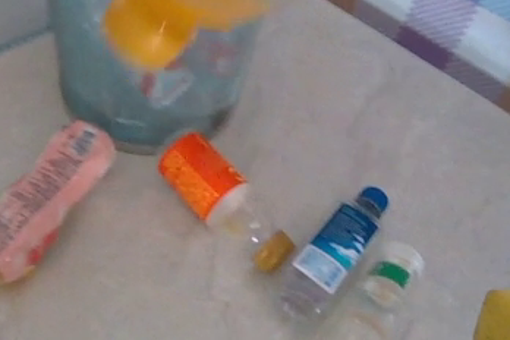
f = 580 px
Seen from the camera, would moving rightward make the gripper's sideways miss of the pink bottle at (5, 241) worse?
yes
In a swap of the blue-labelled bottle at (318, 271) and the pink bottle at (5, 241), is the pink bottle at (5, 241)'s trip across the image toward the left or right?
right
